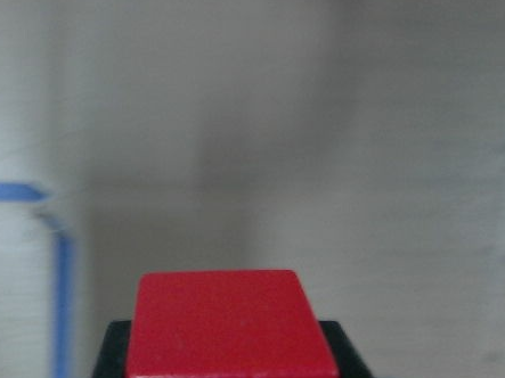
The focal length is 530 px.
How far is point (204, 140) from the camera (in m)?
0.280
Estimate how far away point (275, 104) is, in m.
0.278
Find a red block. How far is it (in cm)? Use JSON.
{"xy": [229, 351], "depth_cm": 12.8}
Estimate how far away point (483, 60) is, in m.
0.276
